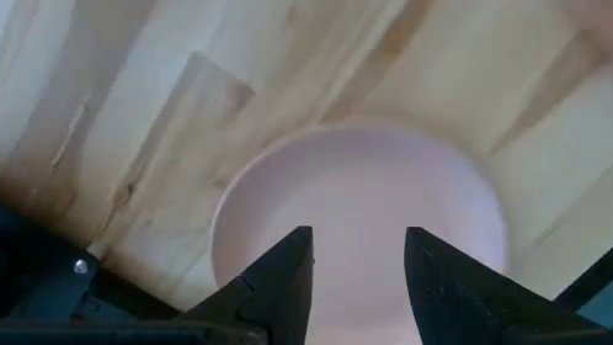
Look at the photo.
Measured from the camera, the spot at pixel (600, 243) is 27.9 cm away.
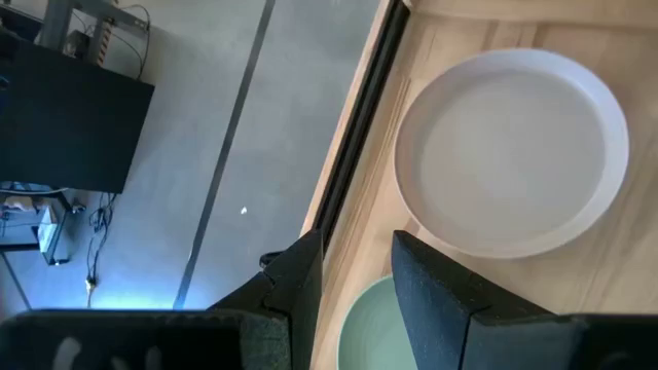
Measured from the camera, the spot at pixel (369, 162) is 38.2 cm away.
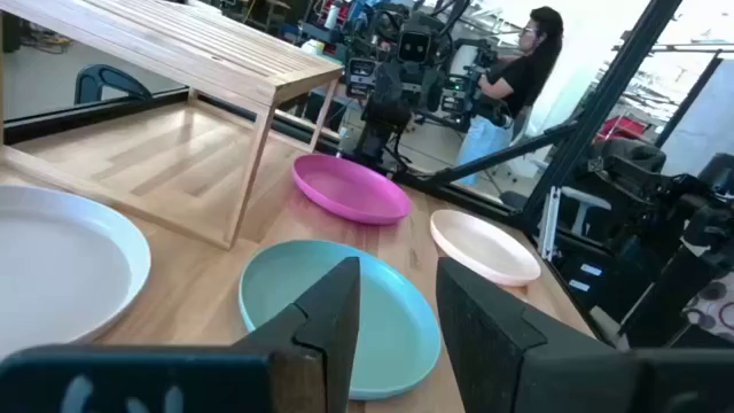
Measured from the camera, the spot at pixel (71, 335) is 23.4 cm away.
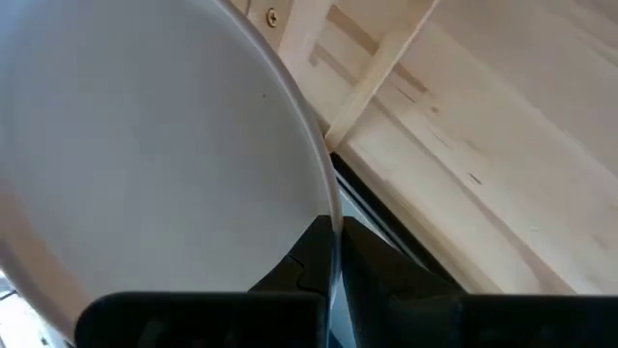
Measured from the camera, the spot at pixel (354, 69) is 32.5 cm away.
